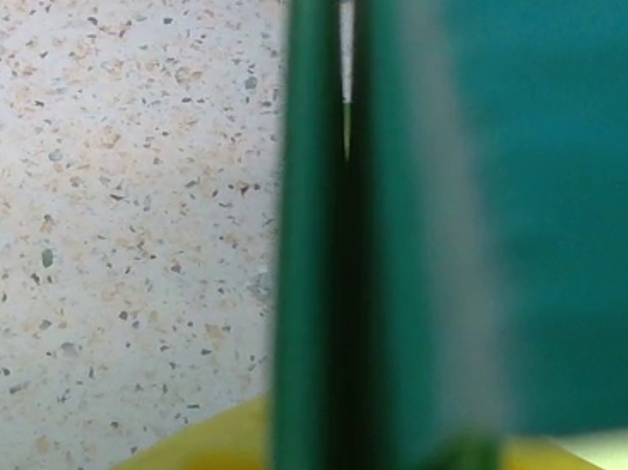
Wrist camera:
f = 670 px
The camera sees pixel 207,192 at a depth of 8.4 inches.
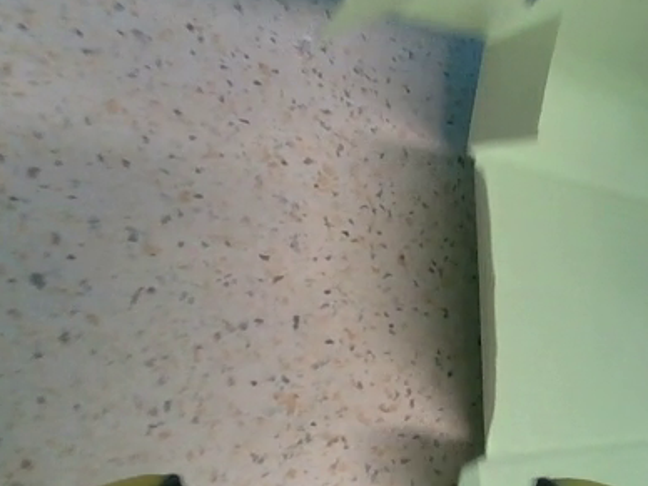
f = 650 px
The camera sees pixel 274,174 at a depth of 8.2 inches.
